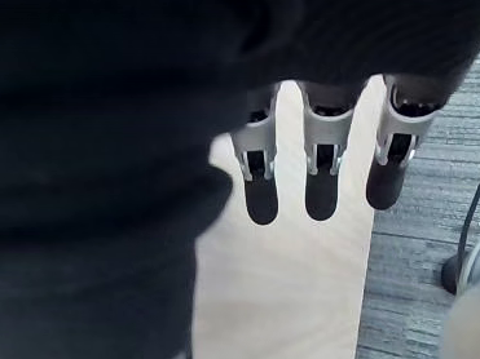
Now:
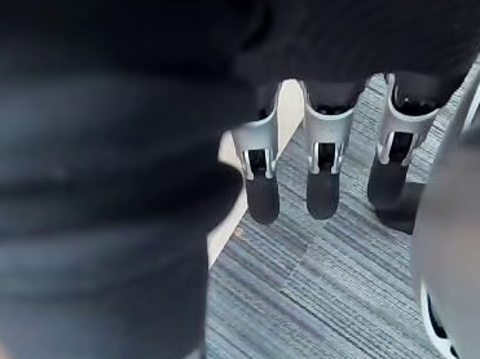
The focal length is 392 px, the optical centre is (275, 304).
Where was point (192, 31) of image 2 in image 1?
on the gripper
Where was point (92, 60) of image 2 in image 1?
on the gripper
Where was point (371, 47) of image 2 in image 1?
on the gripper
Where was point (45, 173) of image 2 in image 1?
on the gripper
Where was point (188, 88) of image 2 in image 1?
on the gripper
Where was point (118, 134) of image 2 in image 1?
on the gripper
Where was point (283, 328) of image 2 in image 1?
out of view
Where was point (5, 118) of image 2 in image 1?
on the gripper
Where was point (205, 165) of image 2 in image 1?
on the gripper
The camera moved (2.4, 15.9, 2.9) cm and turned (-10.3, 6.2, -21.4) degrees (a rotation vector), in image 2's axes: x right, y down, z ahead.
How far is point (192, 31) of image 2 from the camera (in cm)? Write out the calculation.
Same point in image 1: it moves with the camera, so can't triangulate
Depth by eye ≈ 4.4 cm
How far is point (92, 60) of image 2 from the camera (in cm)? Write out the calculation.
Same point in image 1: it moves with the camera, so can't triangulate
Depth by eye ≈ 3.8 cm
